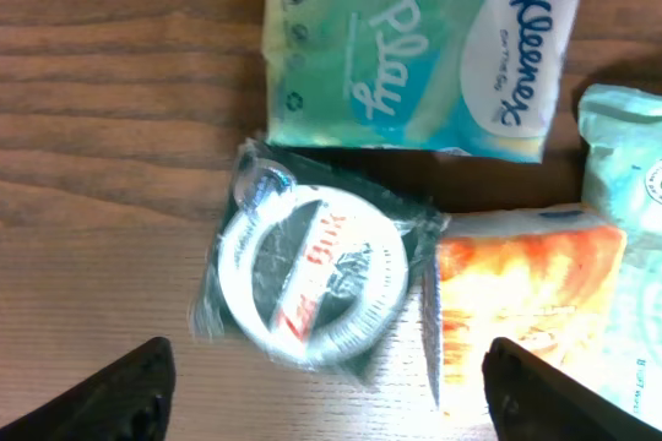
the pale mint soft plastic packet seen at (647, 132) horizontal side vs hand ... right
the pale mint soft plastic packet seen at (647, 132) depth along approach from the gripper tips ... 3.5 centimeters
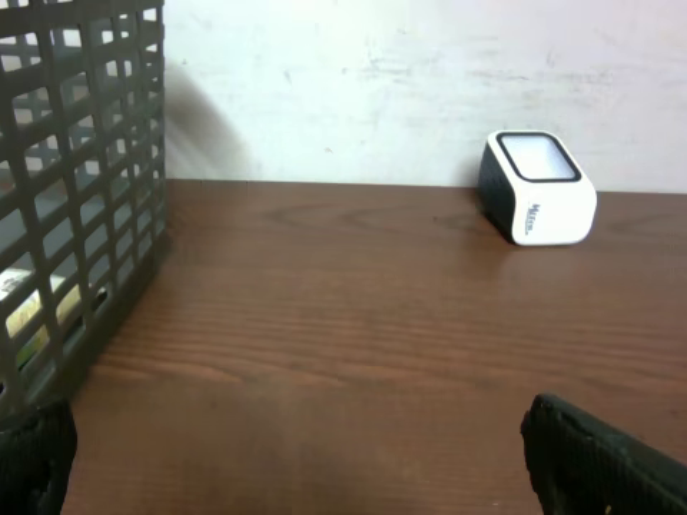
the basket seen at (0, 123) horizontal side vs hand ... left
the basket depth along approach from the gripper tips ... 12.6 centimeters
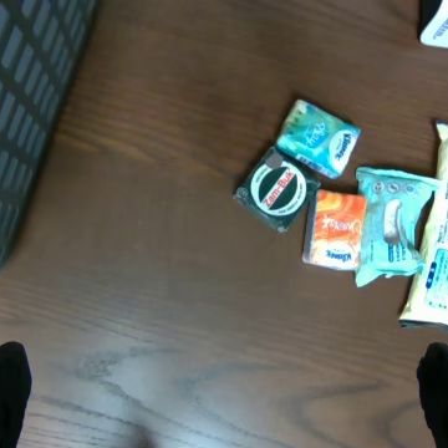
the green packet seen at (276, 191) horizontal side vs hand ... right
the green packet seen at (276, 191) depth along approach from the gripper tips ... 30.7 centimeters
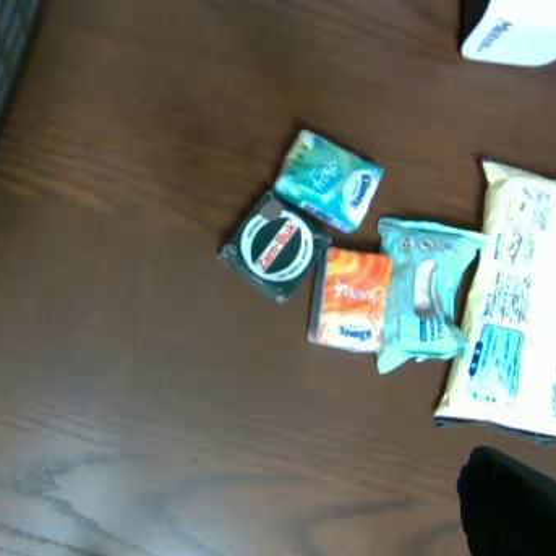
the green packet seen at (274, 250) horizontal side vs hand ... right
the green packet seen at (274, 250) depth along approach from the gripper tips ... 30.6 centimeters
